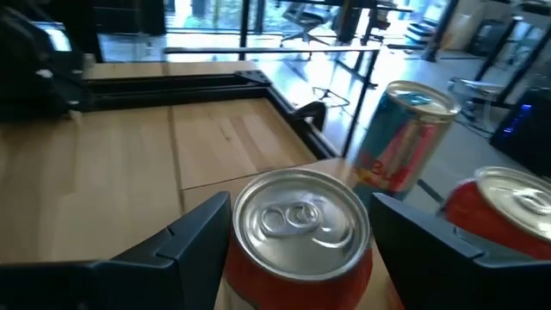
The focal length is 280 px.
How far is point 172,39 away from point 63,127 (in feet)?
9.976

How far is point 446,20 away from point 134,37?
13.165 feet

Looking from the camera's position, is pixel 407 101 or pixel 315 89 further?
pixel 315 89

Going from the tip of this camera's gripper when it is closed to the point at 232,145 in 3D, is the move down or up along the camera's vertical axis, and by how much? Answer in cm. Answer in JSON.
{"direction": "up", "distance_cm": 3.5}

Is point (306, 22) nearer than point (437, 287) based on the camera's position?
No

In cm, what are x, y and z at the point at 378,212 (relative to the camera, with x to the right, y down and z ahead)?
(3.4, 1.9, 9.6)

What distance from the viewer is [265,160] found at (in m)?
0.399

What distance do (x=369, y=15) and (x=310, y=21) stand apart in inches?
29.55

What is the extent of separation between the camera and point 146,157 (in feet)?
1.196

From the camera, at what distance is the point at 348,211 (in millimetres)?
115

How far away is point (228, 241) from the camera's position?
0.315ft

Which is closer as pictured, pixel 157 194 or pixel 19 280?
pixel 19 280

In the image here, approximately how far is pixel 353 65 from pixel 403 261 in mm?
3549

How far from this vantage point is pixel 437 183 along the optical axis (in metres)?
1.809

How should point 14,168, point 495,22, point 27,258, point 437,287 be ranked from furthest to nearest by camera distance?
point 495,22 → point 14,168 → point 27,258 → point 437,287

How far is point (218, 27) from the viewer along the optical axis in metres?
3.341

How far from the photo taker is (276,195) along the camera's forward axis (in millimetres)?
116

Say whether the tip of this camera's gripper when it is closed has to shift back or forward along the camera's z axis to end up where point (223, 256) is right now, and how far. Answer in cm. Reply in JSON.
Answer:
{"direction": "back", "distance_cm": 1.8}

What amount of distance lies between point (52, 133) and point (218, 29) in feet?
11.062

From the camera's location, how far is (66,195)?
298 millimetres

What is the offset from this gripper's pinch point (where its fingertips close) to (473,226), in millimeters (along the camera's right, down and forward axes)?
(87, 17, 31)

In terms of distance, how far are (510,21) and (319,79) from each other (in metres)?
2.079

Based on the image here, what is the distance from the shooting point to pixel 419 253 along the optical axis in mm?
74

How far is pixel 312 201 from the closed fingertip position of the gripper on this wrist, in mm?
7

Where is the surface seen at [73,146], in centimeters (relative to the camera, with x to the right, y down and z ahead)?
(-26.9, -1.2, 35.8)

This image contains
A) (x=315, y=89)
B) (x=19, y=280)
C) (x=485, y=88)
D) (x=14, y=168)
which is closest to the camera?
(x=19, y=280)

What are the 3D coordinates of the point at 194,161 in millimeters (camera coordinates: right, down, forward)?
(-116, 7, 373)
